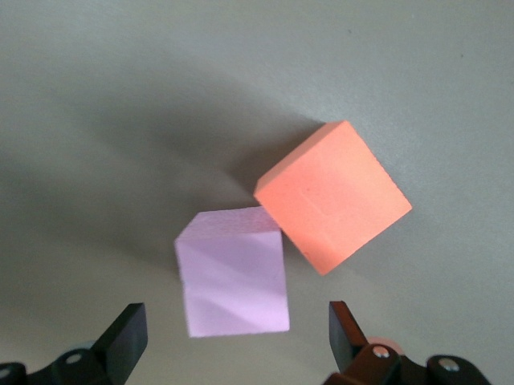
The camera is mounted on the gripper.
> If the image gets a direction arrow showing which way the gripper must move to reach the orange block at (331, 196), does it point left or right?
Right.
> If this photo were rotated 90 degrees clockwise, would the orange block at (331, 196) be above or below the purple block at (229, 249)?
Below.
